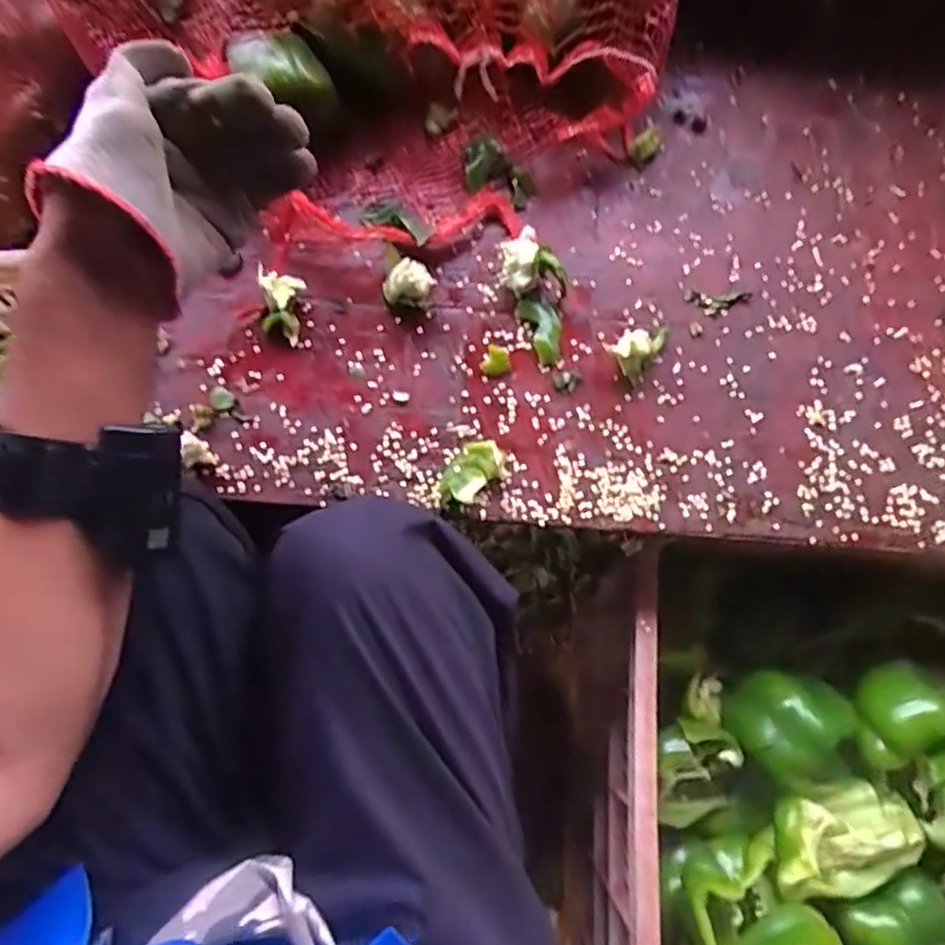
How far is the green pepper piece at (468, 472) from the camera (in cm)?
45.8
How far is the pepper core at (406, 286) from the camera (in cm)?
48.5
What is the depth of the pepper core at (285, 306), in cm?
48.9
